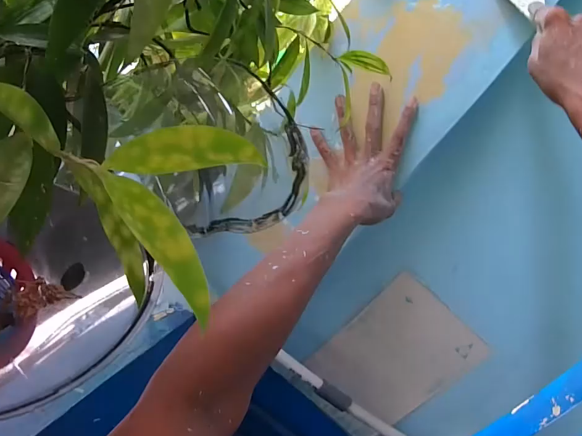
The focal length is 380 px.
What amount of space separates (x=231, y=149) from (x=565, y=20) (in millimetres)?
302

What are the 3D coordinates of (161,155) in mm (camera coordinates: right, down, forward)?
(-43, -20, 118)

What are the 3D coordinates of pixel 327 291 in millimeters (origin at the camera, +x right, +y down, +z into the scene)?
(64, 127, 650)

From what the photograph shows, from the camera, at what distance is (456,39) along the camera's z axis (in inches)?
15.93

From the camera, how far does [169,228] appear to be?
108mm

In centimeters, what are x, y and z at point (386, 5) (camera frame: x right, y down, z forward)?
(12.2, -27.4, 42.3)

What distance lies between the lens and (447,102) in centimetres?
42.9

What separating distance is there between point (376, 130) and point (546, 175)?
0.27m

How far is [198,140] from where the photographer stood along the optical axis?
0.414 feet

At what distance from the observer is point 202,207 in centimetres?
15.6

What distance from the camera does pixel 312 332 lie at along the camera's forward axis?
662 mm

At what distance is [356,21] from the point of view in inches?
17.36

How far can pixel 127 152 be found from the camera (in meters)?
0.11

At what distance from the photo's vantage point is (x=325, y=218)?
1.206 feet
